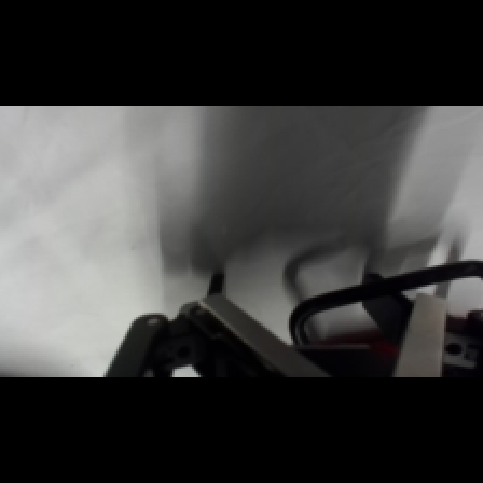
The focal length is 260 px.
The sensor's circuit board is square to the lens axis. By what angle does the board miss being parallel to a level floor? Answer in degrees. 24
